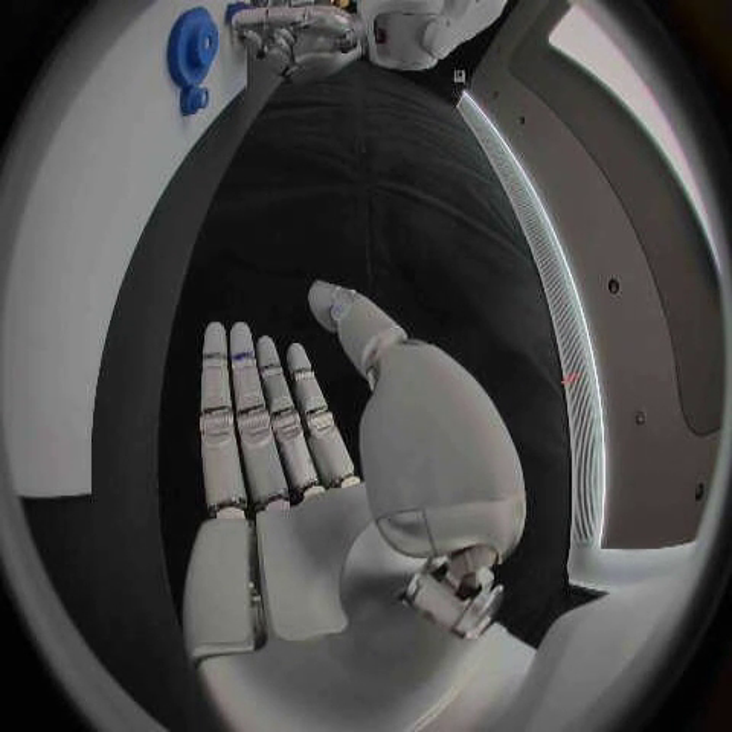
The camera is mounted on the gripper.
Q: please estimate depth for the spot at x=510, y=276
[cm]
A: The estimated depth of the spot at x=510, y=276 from the camera is 97 cm.
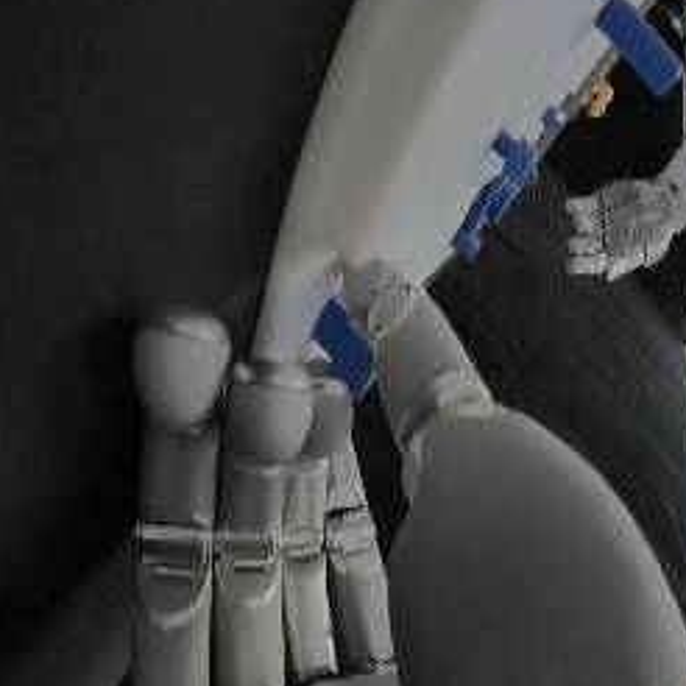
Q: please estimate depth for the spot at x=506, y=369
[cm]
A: The estimated depth of the spot at x=506, y=369 from the camera is 104 cm.
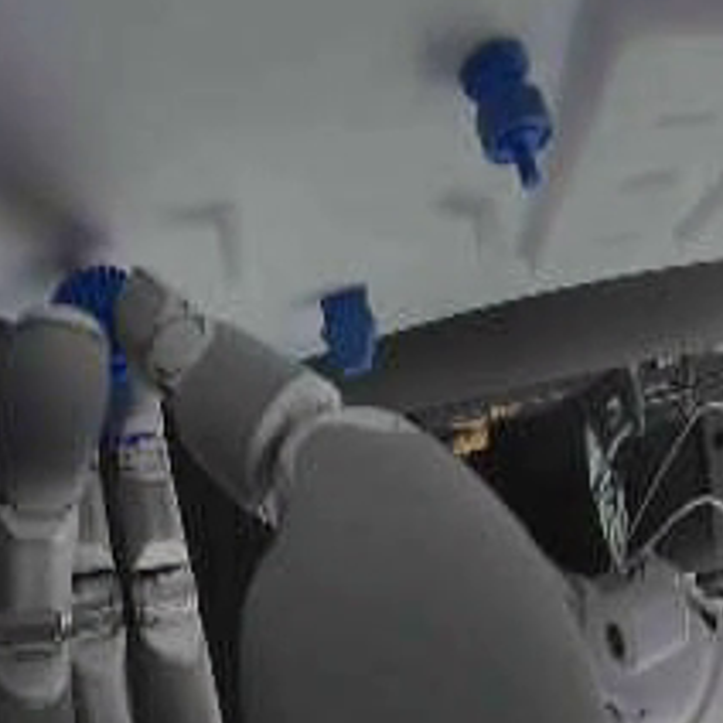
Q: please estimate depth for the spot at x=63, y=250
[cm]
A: The estimated depth of the spot at x=63, y=250 from the camera is 10 cm.
